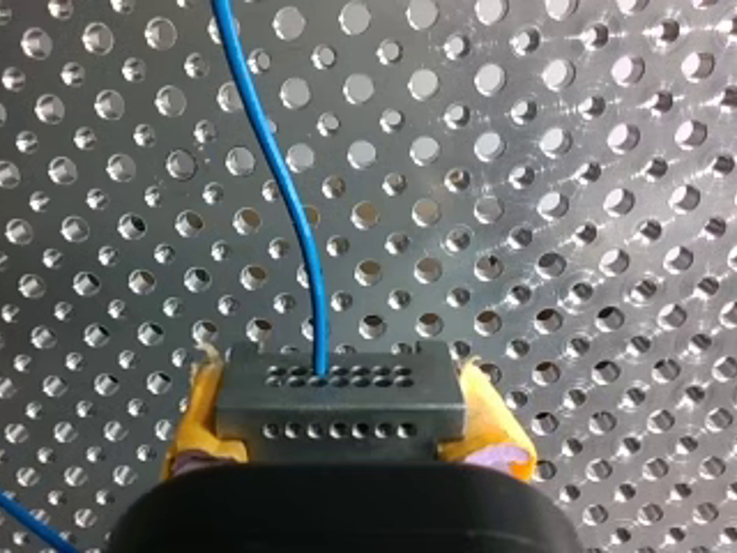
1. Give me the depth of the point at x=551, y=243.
9.2 inches.
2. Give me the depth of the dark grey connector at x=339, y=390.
4.6 inches.
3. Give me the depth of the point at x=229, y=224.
9.2 inches.
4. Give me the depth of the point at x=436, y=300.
9.5 inches.
